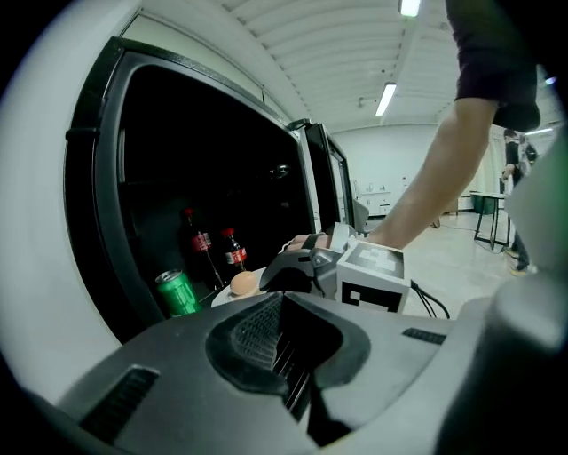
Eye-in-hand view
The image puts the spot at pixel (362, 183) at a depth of 12 ft.
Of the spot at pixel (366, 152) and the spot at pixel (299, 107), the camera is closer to the spot at pixel (299, 107).
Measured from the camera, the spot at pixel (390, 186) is 11 ft away.
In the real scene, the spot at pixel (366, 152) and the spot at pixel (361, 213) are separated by 11 ft, point to point.
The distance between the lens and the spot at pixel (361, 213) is 5 ft.
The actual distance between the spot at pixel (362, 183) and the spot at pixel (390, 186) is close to 3 ft.
